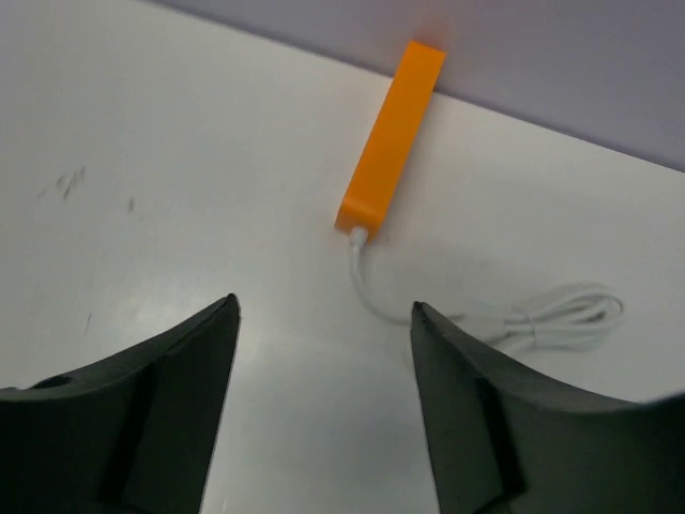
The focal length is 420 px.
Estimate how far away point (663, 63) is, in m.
0.30
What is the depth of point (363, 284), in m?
0.32
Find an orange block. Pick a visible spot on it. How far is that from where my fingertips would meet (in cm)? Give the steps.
Where the fingertips would meet: pixel (324, 309), depth ≈ 14.9 cm
Orange block: pixel (369, 193), depth ≈ 29.7 cm
Ahead = object depth - fingertip depth = 29.7 - 14.9 = 14.8 cm
Right of the fingertips ≈ 2.6 cm
Down from the fingertips ≈ -6.5 cm
Straight-line distance = sqrt(ahead^2 + right^2 + down^2) = sqrt(14.8^2 + 2.6^2 + (-6.5)^2) = 16.4 cm
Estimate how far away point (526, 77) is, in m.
0.34
